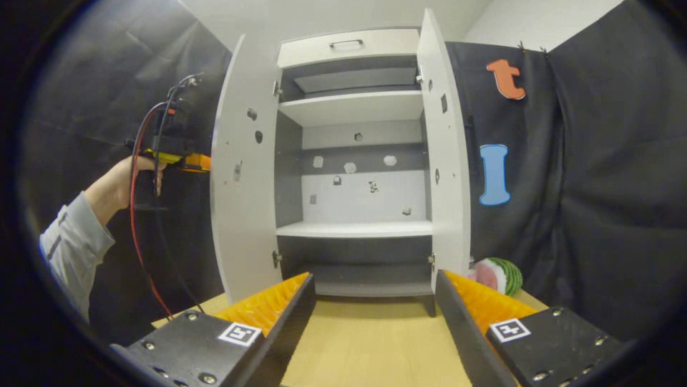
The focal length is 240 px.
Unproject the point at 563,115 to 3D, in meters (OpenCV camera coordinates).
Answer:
(1.061, -0.426, 0.658)

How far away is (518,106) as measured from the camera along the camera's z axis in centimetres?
77.5

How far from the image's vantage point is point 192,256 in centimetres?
88.2

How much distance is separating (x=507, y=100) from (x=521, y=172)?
0.400m

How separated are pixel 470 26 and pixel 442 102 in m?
2.257

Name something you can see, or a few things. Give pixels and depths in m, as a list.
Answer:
- wooden worktop [372, 347]: 0.470 m

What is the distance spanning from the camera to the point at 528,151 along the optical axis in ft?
2.601

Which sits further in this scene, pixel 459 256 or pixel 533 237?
pixel 533 237

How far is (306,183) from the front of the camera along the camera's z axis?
95.4 centimetres

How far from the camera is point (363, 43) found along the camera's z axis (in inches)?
23.72

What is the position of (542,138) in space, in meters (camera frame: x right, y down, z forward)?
(0.921, -0.281, 0.737)

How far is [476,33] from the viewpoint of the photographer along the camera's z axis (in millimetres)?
1364

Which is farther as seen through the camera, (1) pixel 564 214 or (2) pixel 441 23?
(2) pixel 441 23

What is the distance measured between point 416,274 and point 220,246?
658mm

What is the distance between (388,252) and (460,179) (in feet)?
2.210

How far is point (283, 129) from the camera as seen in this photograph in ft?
2.546

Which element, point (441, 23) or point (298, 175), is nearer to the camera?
point (298, 175)

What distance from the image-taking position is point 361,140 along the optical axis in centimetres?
90.7
